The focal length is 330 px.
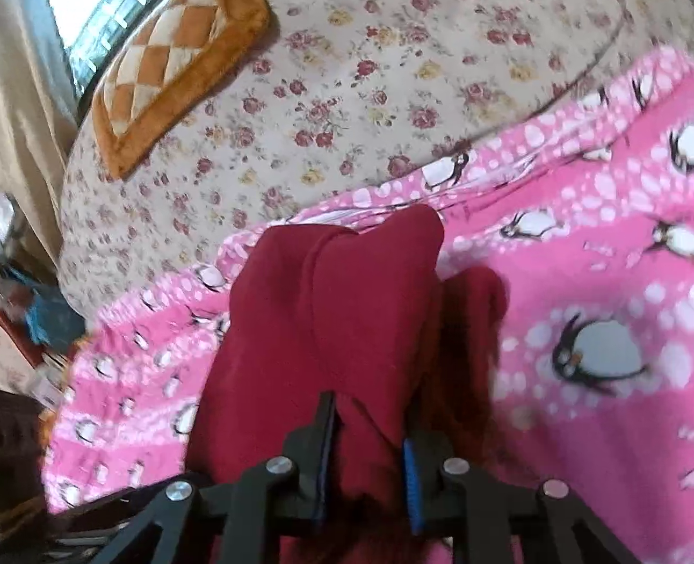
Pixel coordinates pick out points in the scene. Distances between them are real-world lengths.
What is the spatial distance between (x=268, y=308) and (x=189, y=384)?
26.2cm

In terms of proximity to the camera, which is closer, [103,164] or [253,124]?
[253,124]

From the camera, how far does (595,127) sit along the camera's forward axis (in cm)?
21.3

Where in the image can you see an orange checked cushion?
[173,58]

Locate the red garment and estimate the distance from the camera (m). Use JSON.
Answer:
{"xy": [334, 326], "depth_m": 0.144}

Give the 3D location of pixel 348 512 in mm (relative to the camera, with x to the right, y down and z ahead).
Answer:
(0, 68, 81)

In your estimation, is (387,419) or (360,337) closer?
(387,419)

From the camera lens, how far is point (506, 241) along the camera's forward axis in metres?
0.236

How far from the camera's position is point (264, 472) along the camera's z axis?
0.073 meters

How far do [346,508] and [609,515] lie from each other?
107mm

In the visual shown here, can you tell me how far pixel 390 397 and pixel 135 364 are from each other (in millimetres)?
596

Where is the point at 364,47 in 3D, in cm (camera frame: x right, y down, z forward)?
(1.7, -28.2, 32.0)

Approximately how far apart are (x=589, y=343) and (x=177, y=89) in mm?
532

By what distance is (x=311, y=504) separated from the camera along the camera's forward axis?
2.55 inches

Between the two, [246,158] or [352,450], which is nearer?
[352,450]

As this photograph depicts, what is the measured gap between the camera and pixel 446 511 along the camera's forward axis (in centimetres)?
6.0

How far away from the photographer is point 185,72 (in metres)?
0.352

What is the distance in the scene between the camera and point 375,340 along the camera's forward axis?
12.0 centimetres

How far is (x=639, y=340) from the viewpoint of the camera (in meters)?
0.113
